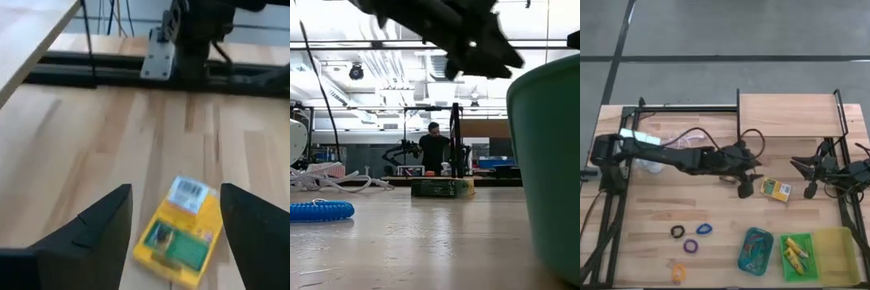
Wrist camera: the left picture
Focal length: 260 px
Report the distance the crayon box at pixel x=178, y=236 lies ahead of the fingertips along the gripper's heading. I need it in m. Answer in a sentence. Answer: The approach depth from the fingertips to the crayon box at pixel x=178, y=236 is about 0.126 m.
